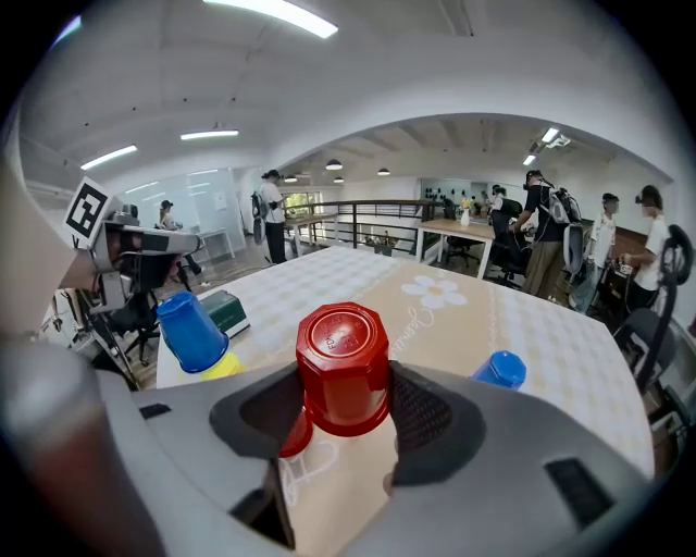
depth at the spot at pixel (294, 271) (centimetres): 58.2
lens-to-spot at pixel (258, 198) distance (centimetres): 205.5
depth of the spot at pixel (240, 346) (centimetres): 27.1
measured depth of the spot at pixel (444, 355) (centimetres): 23.9
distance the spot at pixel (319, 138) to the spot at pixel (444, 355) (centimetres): 362.8
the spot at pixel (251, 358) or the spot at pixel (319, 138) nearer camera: spot at pixel (251, 358)
